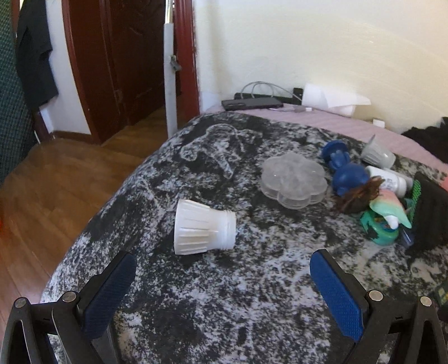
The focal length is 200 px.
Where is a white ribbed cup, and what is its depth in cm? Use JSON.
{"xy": [203, 227], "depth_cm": 18.5}
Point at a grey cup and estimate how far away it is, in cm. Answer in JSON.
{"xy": [378, 154], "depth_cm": 27.7}
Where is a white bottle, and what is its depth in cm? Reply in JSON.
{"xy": [389, 179], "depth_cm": 23.5}
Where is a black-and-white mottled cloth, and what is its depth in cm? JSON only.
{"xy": [224, 294], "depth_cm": 17.8}
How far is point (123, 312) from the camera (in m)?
0.16
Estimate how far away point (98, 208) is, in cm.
87.5
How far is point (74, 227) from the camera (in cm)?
78.8
